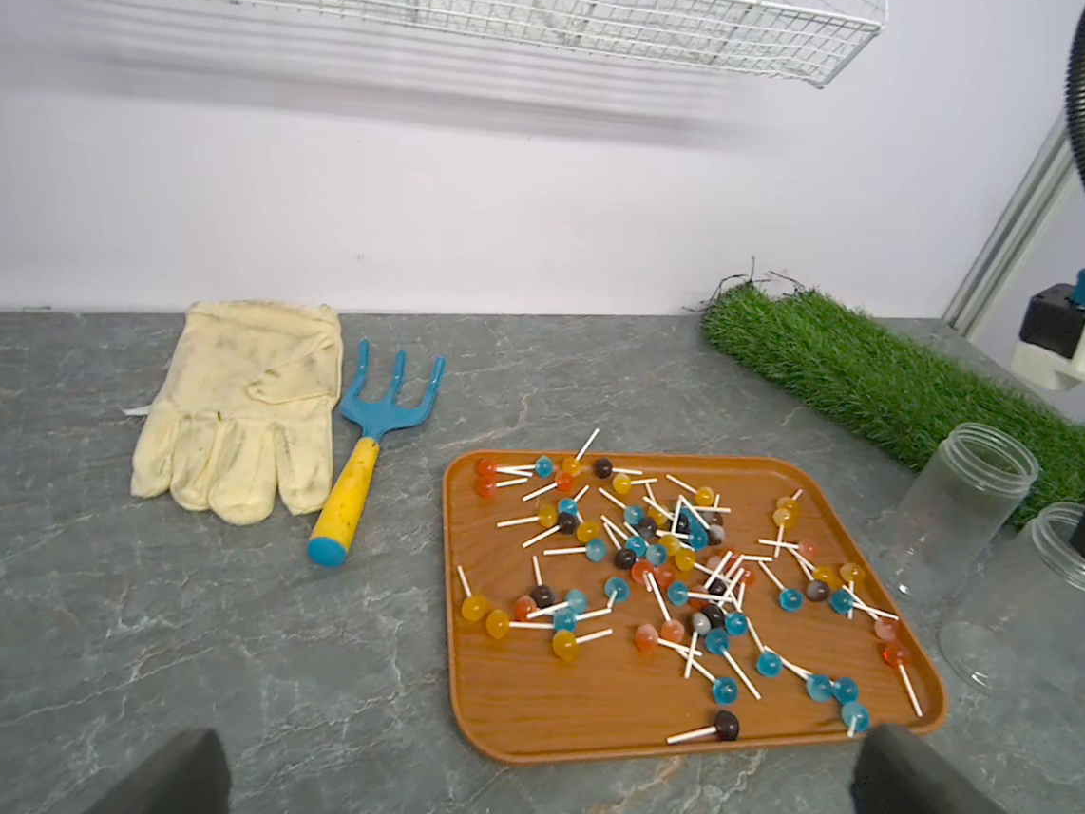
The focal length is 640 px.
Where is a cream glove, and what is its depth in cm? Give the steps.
Position in the image: (235, 441)
Opposite edges: (152, 404), (331, 419)
Size in the image = sqrt((331 - 152)^2 + (419 - 404)^2) = 180 px
Real size ≈ 12.9 cm
Depth = focal length * real size / size in the image = 640 * 12.9 / 180 = 45.9 cm
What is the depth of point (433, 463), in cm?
49.1
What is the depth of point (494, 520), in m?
0.451
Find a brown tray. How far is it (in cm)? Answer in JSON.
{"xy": [539, 709], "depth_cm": 35.2}
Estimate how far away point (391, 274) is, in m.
0.660
